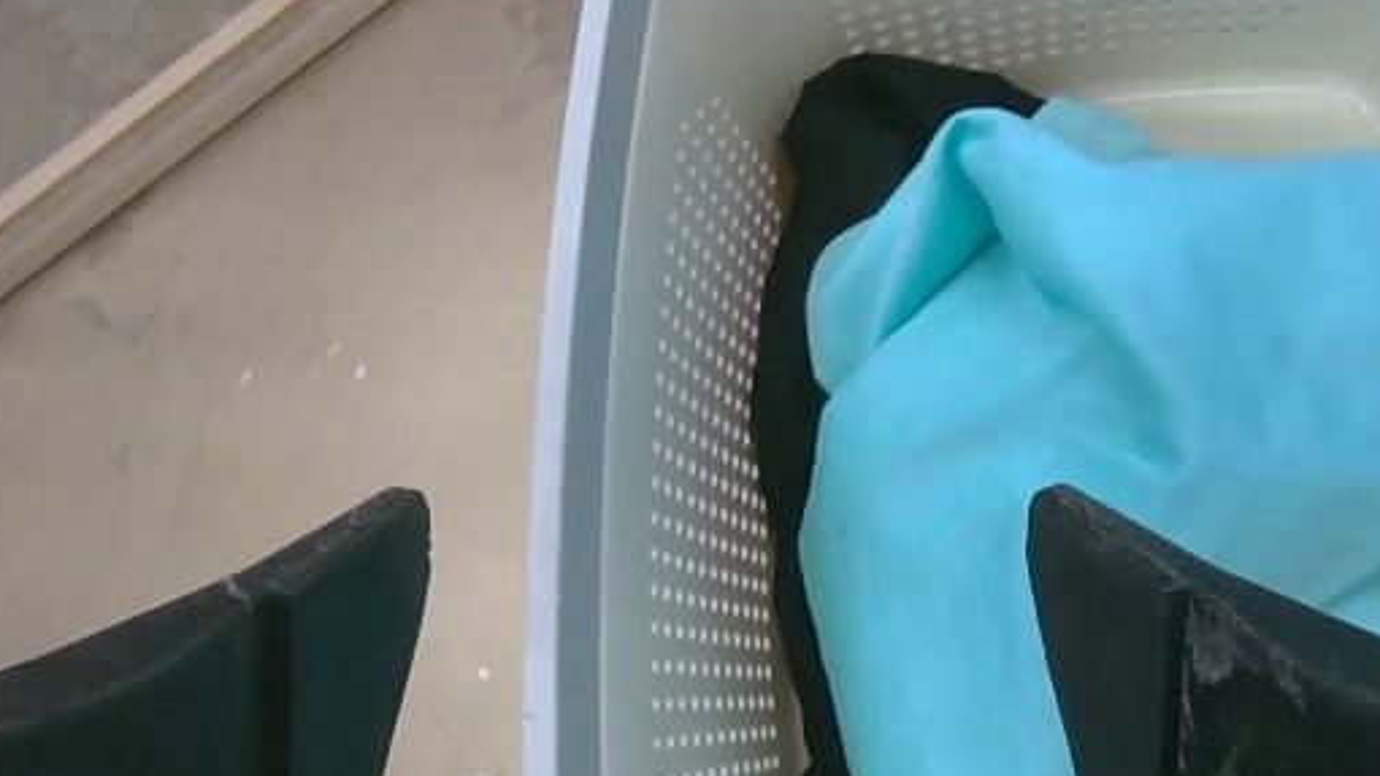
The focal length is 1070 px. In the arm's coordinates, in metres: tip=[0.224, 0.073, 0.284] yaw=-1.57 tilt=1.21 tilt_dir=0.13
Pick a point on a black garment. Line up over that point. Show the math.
Black garment: pixel (864, 120)
Going straight down, the gripper lands at: (910, 603)
Error right in the picture ≈ -0.015 m
Error up in the picture ≈ 0.173 m
Picture right, in the arm's axes = (cos(yaw), sin(yaw)) = (cos(-1.57), sin(-1.57)) = (0.001, -1.000)
Picture up, in the arm's axes = (-sin(yaw), cos(yaw)) = (1.000, 0.001)
Move = error right × picture right + error up × picture up = -0.015 × (0.001, -1.000) + 0.173 × (1.000, 0.001) = (0.173, 0.015) m
New position = tip + move = (0.224, 0.073) + (0.173, 0.015) = (0.397, 0.088) m
Length of the move = √(0.173² + 0.015²) = 0.174 m
Lined up before the move (within 0.02 m)? 0.174 ≥ 0.02, so no
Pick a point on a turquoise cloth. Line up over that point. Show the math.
Turquoise cloth: pixel (1308, 363)
Going straight down, the gripper lands at: (910, 603)
Error right in the picture ≈ 0.098 m
Error up in the picture ≈ 0.046 m
Picture right, in the arm's axes = (cos(yaw), sin(yaw)) = (cos(-1.57), sin(-1.57)) = (0.001, -1.000)
Picture up, in the arm's axes = (-sin(yaw), cos(yaw)) = (1.000, 0.001)
Move = error right × picture right + error up × picture up = 0.098 × (0.001, -1.000) + 0.046 × (1.000, 0.001) = (0.046, -0.098) m
New position = tip + move = (0.224, 0.073) + (0.046, -0.098) = (0.270, -0.025) m
Length of the move = √(0.046² + (-0.098)²) = 0.108 m
Lined up before the move (within 0.02 m)? 0.108 ≥ 0.02, so no
